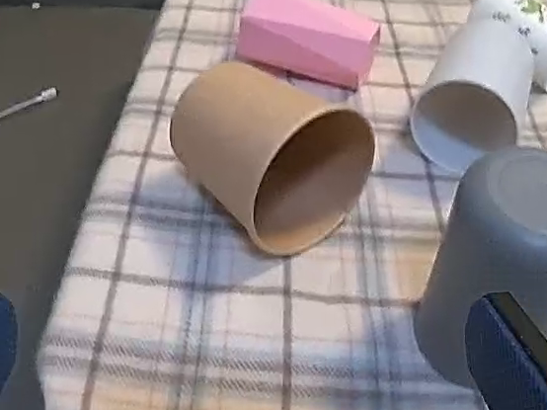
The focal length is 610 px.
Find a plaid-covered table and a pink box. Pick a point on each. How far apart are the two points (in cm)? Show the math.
Plaid-covered table: pixel (263, 344), depth ≈ 28.6 cm
Pink box: pixel (309, 44), depth ≈ 43.6 cm
Difference across the image ≈ 17.1 cm
Depth difference = 43.6 − 28.6 = 15.0 cm
Total distance = √(difference across the image² + depth difference²) = √(17.1² + 15.0²) = 22.7 cm
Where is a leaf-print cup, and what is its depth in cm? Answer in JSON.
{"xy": [534, 38], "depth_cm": 42.4}
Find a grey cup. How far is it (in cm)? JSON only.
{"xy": [514, 250], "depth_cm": 20.7}
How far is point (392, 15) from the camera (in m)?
0.548
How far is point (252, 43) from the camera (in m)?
0.454
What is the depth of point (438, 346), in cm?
26.0
